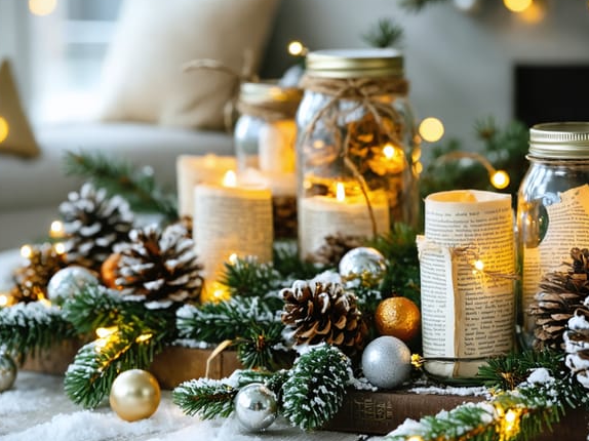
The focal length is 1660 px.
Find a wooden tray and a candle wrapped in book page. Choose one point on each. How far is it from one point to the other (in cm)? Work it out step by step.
Wooden tray: at (416, 408), depth ≈ 116.9 cm
Candle wrapped in book page: at (467, 280), depth ≈ 117.8 cm
Difference across the image ≈ 9.7 cm
Depth difference = 117.8 − 116.9 = 0.9 cm
Total distance = √(difference across the image² + depth difference²) = √(9.7² + 0.9²) = 9.7 cm
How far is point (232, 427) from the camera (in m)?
1.17
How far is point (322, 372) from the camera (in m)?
1.17
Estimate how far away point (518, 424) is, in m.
1.11
